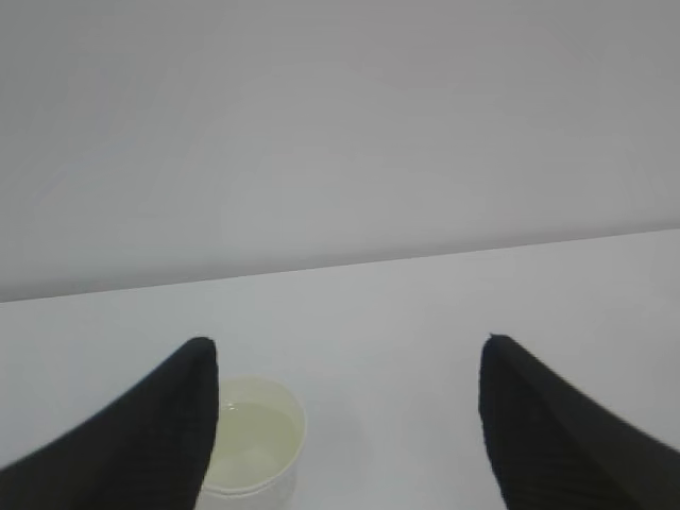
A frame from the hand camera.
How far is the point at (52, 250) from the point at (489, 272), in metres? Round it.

0.44 m

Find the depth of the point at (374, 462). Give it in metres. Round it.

0.37 m

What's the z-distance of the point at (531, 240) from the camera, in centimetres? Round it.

64 cm

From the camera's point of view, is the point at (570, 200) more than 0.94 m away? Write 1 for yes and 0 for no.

0

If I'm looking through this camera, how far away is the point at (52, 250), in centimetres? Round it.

50 cm

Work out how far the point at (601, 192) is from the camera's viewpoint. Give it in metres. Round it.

0.62 m

